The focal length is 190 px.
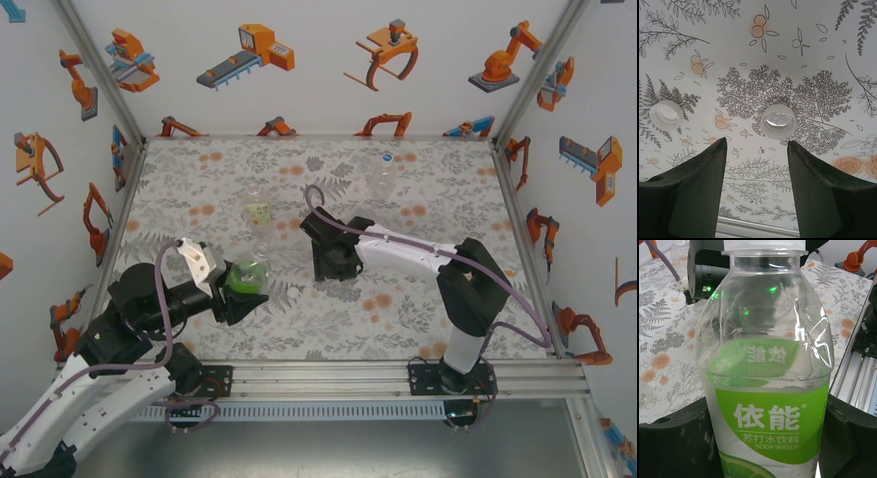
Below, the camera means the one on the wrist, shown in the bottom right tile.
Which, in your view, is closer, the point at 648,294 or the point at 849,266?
the point at 648,294

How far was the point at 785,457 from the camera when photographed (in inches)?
3.42

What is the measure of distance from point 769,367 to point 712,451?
5.4 centimetres

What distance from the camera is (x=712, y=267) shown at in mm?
218

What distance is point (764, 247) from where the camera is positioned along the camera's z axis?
7.1 centimetres

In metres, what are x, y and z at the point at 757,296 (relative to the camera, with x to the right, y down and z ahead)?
(0.000, -0.024, 0.076)

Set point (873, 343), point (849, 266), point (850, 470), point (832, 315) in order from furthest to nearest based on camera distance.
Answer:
point (849, 266) → point (832, 315) → point (873, 343) → point (850, 470)

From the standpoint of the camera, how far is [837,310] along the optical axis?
57.7 centimetres

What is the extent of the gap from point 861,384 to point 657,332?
529 mm

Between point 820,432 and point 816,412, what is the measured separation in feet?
0.057

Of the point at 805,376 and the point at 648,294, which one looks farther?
the point at 648,294

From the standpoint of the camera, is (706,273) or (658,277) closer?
(706,273)

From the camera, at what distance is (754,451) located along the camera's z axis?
86 millimetres

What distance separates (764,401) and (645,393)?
0.402 metres

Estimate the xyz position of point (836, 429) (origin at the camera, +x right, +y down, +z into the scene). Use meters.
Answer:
(0.034, 0.031, 0.081)

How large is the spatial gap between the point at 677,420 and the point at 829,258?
863mm

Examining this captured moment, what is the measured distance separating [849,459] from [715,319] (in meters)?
0.074

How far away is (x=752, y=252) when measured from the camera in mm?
73

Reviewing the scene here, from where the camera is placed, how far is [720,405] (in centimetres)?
8.0

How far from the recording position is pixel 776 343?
0.238 ft

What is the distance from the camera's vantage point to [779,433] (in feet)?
0.265

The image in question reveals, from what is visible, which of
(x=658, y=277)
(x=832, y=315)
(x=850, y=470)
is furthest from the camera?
(x=658, y=277)

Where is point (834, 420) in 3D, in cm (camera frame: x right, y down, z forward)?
(3.4, 2.7, 8.4)
